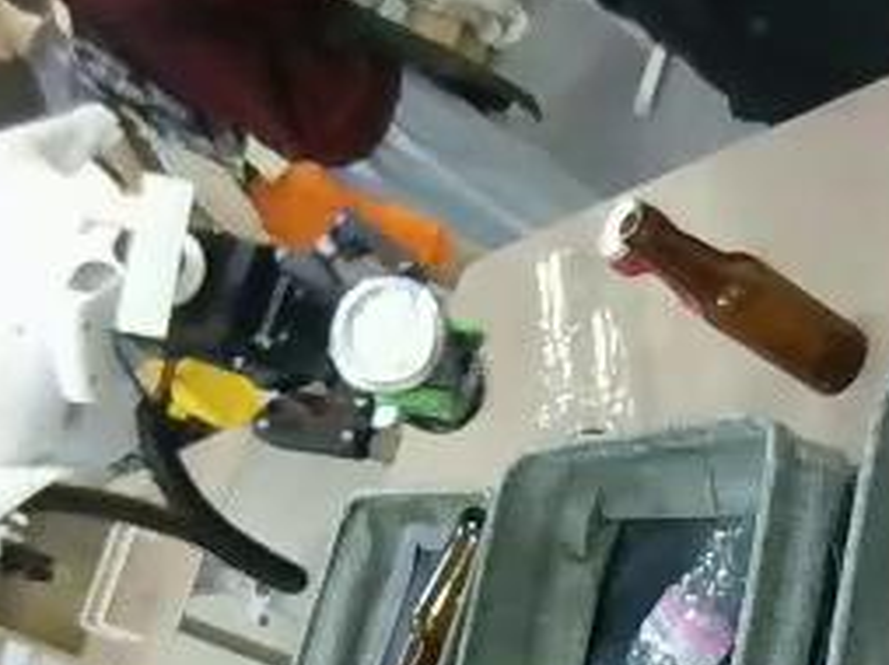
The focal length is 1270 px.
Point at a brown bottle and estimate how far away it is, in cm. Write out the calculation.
Location: (733, 288)
Endpoints: (611, 216), (859, 368)
Span in pixels = sqrt((859 - 611)^2 + (368 - 216)^2) = 291 px
True span ≈ 19.5 cm
Distance from the camera = focal length * true span / span in pixels = 1270 * 19.5 / 291 = 85.1 cm
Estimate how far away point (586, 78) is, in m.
3.785
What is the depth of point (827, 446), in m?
0.836
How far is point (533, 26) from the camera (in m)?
4.326
